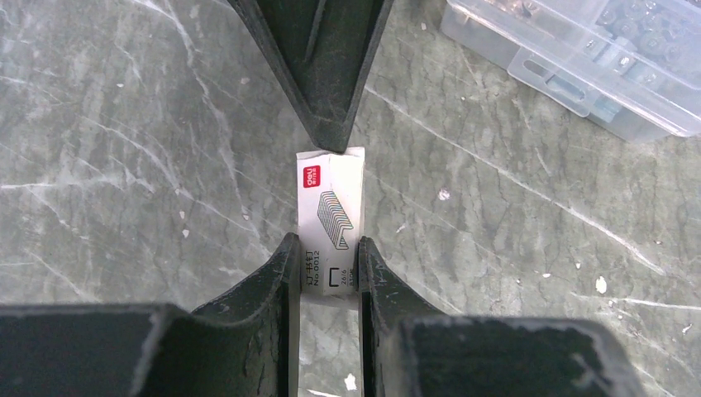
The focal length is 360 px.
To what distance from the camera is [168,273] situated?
199 millimetres

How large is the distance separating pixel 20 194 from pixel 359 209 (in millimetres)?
209

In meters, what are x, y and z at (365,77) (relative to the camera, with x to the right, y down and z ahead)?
(0.006, -0.047, 0.137)

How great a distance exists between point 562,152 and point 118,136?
0.25 metres

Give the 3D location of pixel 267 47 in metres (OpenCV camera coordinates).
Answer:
(-0.030, -0.057, 0.132)

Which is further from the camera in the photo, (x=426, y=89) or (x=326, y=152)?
(x=426, y=89)

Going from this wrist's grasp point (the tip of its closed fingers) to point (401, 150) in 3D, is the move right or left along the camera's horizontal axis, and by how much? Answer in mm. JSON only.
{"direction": "right", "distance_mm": 35}

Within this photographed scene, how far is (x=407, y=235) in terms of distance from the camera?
0.639 feet

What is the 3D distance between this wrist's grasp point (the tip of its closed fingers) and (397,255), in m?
0.06

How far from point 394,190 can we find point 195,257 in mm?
117

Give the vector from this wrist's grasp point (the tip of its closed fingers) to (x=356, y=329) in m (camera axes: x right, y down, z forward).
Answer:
(0.010, 0.052, 0.042)

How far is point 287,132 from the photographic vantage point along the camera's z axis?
20.3 centimetres

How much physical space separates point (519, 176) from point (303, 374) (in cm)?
15.9

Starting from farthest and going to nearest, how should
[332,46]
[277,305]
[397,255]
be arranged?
[397,255] → [332,46] → [277,305]

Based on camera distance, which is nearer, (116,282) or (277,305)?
(277,305)

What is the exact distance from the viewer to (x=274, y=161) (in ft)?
0.66

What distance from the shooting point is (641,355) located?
0.03m

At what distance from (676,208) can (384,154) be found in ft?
0.52

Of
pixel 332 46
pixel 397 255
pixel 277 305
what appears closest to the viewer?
pixel 277 305

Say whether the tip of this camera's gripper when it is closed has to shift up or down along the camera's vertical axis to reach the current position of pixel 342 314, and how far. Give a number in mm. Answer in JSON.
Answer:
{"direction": "down", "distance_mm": 44}

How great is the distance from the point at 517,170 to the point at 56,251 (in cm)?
26.5

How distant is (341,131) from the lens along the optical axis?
0.14 meters

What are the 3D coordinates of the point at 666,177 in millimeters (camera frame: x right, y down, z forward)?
(172, -13, 191)

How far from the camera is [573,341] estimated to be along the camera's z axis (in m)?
0.03

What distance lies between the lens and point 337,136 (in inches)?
5.48

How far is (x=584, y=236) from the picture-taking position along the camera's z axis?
0.19 m
